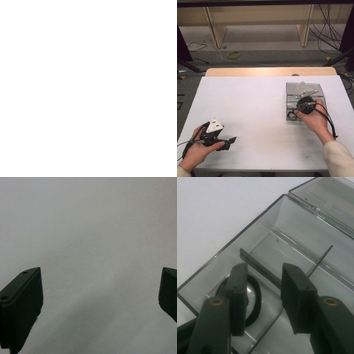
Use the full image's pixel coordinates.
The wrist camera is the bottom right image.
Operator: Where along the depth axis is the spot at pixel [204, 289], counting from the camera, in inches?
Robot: Around 5.2 inches
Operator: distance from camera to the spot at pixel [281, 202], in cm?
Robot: Around 15.1 centimetres
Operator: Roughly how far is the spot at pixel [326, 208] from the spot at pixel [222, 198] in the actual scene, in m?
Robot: Around 0.129 metres
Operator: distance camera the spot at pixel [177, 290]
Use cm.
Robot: Around 9.8 centimetres
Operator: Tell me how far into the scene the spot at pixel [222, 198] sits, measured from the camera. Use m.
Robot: Around 0.193 metres
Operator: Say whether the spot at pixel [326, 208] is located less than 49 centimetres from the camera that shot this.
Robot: Yep
